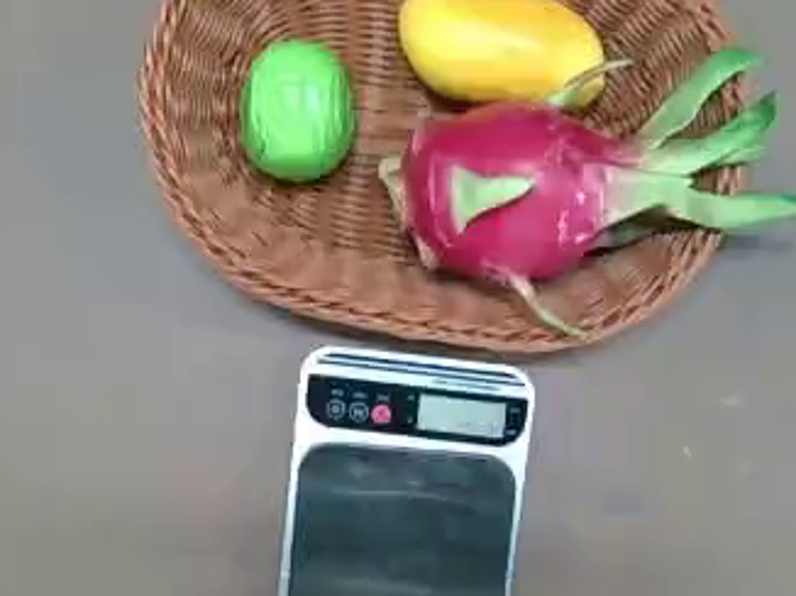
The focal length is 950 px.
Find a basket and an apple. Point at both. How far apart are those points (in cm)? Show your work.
Basket: pixel (216, 10), depth ≈ 54.9 cm
Apple: pixel (301, 111), depth ≈ 51.9 cm
Gap in the image plane ≈ 8.7 cm
Depth gap = 54.9 − 51.9 = 3.0 cm
Straight-line distance = √(gap in the image plane² + depth gap²) = √(8.7² + 3.0²) = 9.2 cm
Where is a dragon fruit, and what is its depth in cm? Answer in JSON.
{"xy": [535, 191], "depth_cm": 47.9}
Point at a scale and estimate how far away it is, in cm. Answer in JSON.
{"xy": [406, 514], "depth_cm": 60.0}
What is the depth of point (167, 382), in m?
0.61
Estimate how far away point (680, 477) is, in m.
0.62
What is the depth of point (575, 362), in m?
0.61
